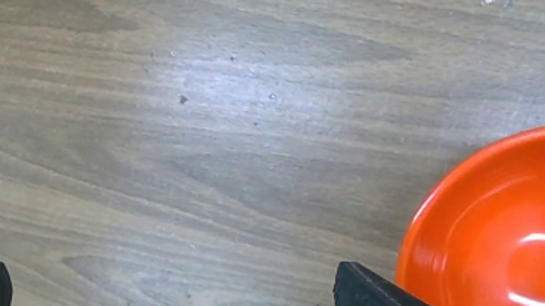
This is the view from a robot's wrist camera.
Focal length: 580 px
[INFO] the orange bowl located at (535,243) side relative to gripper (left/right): right
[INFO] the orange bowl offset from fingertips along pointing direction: 4.6 cm
